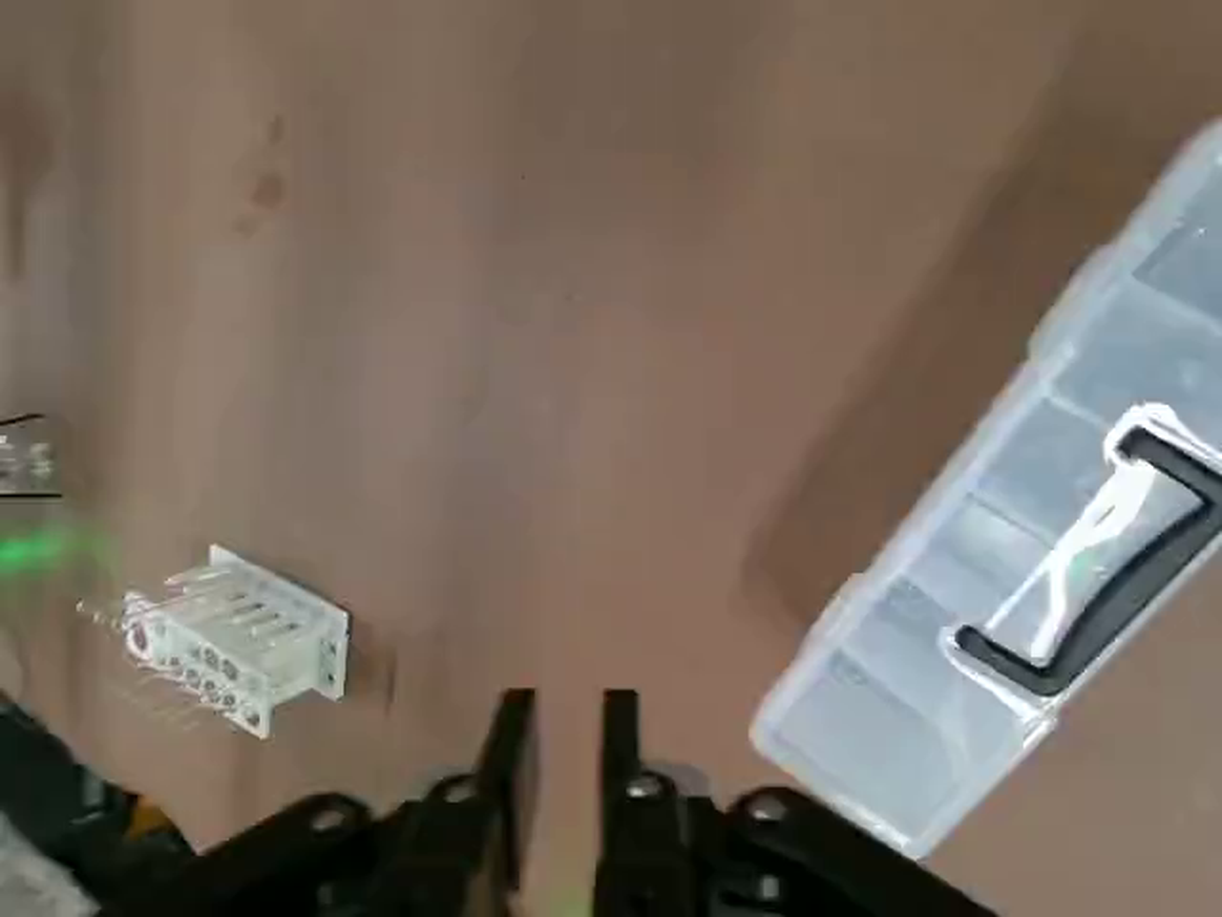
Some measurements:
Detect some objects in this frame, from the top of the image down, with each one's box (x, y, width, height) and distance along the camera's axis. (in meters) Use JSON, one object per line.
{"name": "clear plastic organizer box", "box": [752, 124, 470, 734], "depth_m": 0.335}
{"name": "small clear plastic part", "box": [0, 415, 59, 84], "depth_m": 0.983}
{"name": "small clear plastic part", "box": [90, 546, 259, 193], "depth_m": 0.717}

